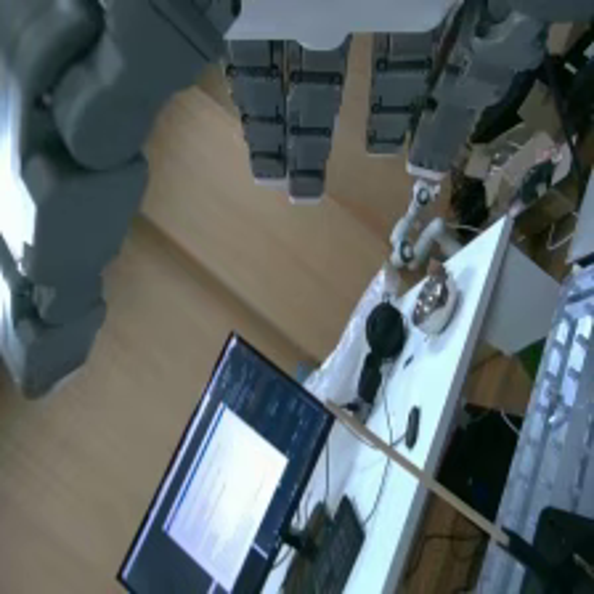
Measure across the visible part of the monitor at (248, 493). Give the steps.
True size ≈ 32.0 cm
Edge pixels: (174, 459), (292, 514)
Apparent size = √((292 − 174)² + (514 − 459)²) = 130 px
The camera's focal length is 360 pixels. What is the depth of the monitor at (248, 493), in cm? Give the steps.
Distance from the camera = focal length × true size / apparent size = 360 × 32.0 / 130 = 88.6 cm
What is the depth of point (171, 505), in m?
0.914
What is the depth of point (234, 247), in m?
2.638
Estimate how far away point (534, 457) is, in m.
0.309
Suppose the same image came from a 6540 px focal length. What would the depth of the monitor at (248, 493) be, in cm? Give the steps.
Distance from the camera = focal length × true size / apparent size = 6540 × 32.0 / 130 = 1609.8 cm
